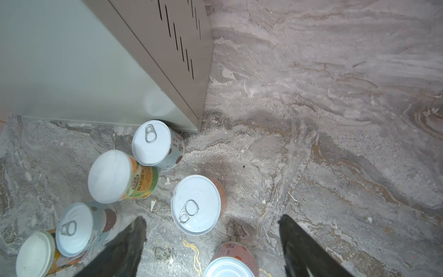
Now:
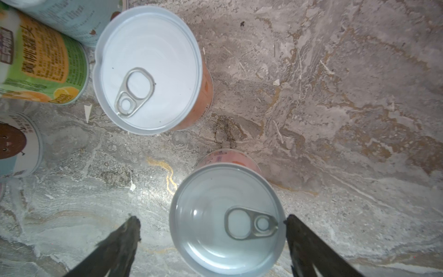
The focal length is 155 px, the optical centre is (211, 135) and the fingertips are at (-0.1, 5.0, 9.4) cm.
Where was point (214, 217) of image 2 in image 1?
out of view
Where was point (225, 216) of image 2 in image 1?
out of view
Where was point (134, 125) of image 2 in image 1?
[186, 228]
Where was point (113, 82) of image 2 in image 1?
[179, 204]
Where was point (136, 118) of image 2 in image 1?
[187, 224]
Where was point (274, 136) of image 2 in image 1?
[264, 237]
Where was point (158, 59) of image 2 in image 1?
[201, 197]
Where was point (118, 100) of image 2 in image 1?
[180, 214]
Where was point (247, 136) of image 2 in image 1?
[247, 234]
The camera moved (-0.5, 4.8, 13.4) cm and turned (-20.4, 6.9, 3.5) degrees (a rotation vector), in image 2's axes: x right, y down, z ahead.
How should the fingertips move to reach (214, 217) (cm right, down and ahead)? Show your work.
Same point in image 1: out of view, so can't triangulate
Depth by eye ≈ 10.2 cm
Right of the camera ≈ 0.3 cm
Down from the camera ≈ 5.1 cm
From the fingertips = (right, down, depth) − fingertips = (0.3, 5.1, 10.2) − (-0.1, 5.0, 9.4) = (0.4, 0.1, 0.8) cm
Between the fingers? maybe
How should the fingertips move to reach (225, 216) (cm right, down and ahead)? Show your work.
Same point in image 1: out of view, so can't triangulate
Depth by eye ≈ 10.1 cm
Right of the camera ≈ 1.0 cm
Down from the camera ≈ 5.0 cm
From the fingertips = (right, down, depth) − fingertips = (1.0, 5.0, 10.1) − (-0.1, 5.0, 9.4) = (1.1, 0.0, 0.7) cm
Between the fingers? maybe
